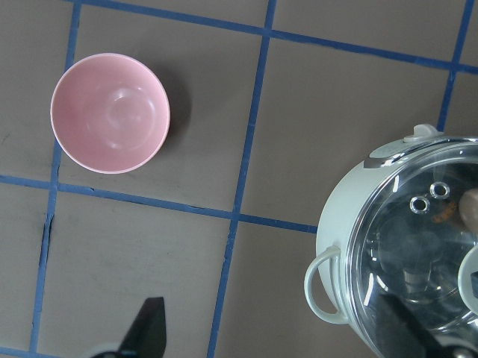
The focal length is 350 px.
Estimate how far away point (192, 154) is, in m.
0.450
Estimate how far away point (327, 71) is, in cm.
44.1
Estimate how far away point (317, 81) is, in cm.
44.2
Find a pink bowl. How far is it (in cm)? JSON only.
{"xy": [110, 112], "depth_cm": 43.4}
